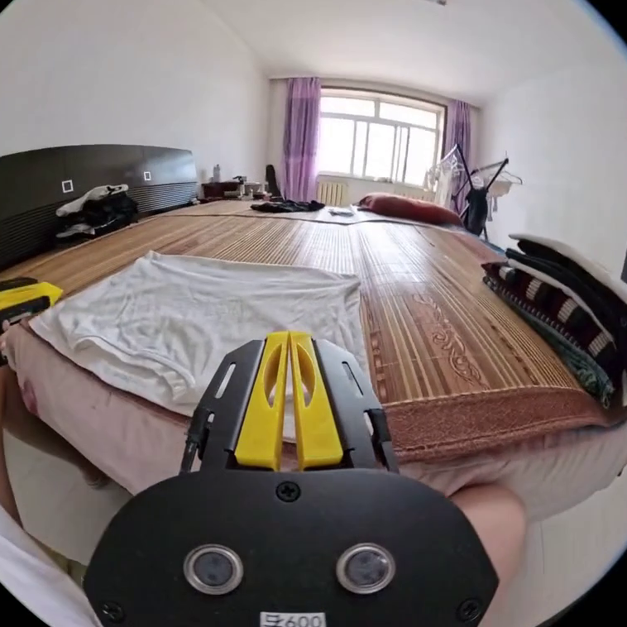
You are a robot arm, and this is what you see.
Pixel (284, 281) is how far from the camera, in m? Number only. Answer: 0.56
Is pixel (115, 179) farther from the camera than pixel (119, 315), or is it the other way around? Answer: pixel (115, 179)
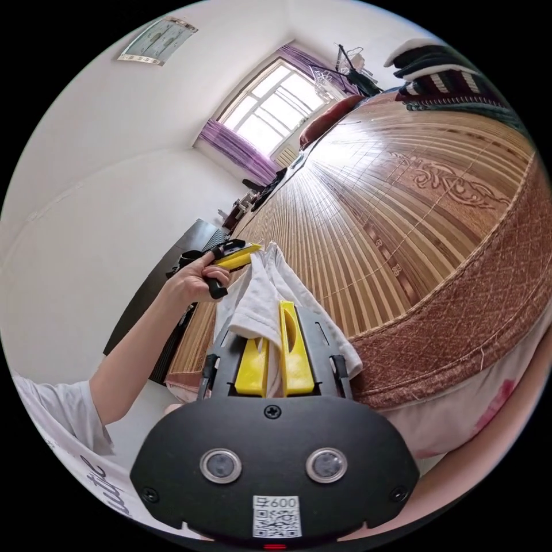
Pixel (218, 175) is how far from the camera, in m? Number only. Answer: 3.37
Is pixel (380, 376) farther from the camera than pixel (213, 189), or is it the other way around? Answer: pixel (213, 189)
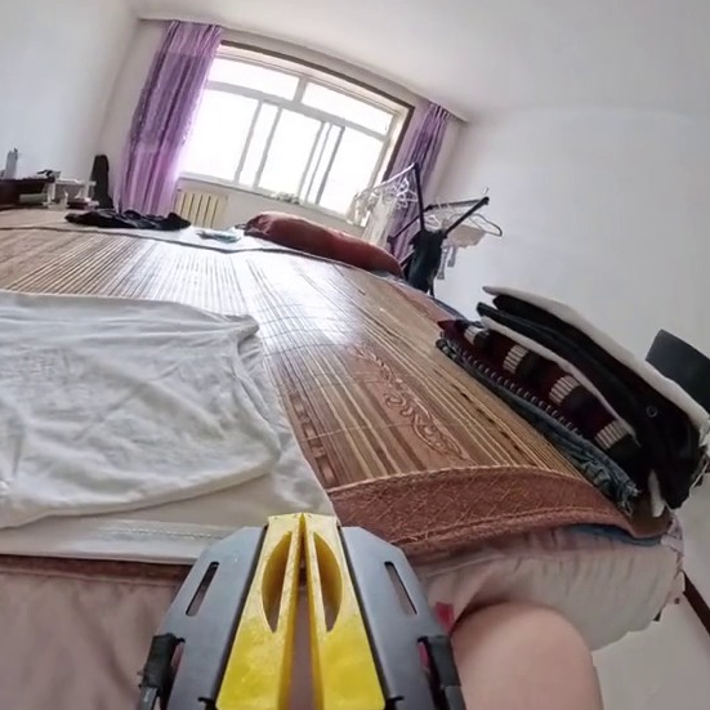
Pixel (441, 235) is how far from the camera, in m? Number only. Answer: 3.06
Is pixel (227, 427) farther from the camera than pixel (610, 378), or is it the other way around? Answer: pixel (610, 378)
